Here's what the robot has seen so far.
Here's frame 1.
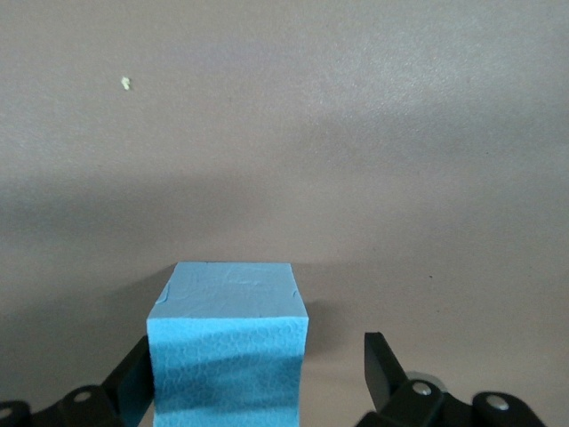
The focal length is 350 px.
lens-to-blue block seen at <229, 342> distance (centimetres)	12.5
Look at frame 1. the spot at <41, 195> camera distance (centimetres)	16.1
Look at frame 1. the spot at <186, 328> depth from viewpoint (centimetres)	12.2
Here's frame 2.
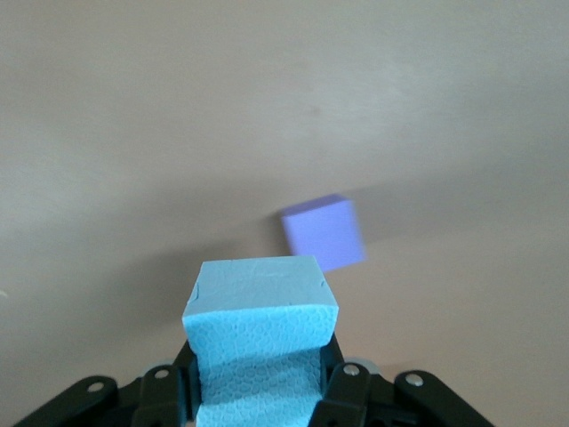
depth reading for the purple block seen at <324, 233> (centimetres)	31.5
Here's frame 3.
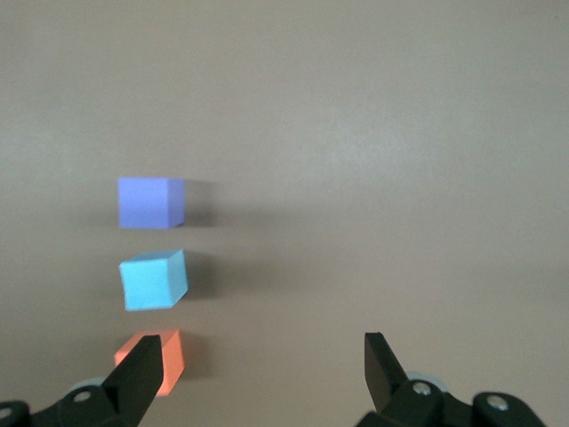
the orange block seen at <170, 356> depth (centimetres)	45.1
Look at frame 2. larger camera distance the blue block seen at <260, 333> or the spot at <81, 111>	spot at <81, 111>
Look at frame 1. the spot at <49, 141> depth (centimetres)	15.7
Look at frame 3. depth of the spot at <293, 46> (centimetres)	44.1
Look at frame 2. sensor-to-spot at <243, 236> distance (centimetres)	36.8
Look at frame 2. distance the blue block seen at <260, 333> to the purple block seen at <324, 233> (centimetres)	19.3
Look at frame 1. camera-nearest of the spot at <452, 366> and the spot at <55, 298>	spot at <55, 298>
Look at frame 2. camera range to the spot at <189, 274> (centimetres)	36.9
